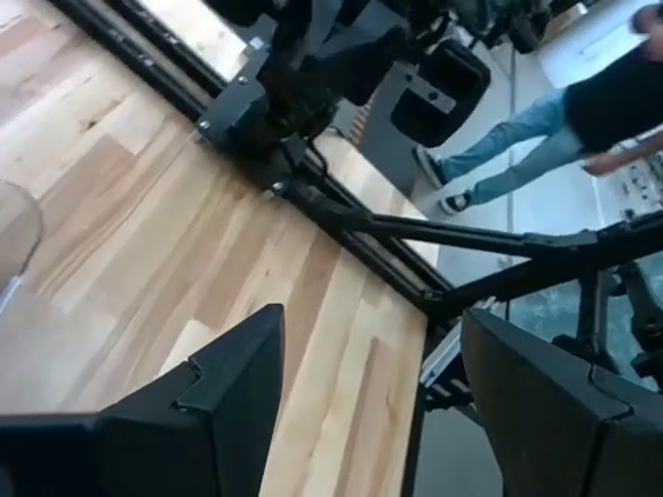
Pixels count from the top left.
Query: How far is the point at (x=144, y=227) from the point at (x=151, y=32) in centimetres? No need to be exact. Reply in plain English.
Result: roughly 23 cm
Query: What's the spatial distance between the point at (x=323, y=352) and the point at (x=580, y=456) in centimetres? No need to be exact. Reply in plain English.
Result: My estimate is 47 cm.
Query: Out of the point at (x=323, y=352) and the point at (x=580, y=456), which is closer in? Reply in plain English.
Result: Closer: the point at (x=580, y=456)
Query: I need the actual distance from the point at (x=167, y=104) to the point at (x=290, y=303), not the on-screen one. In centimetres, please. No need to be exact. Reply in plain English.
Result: Around 26 cm.
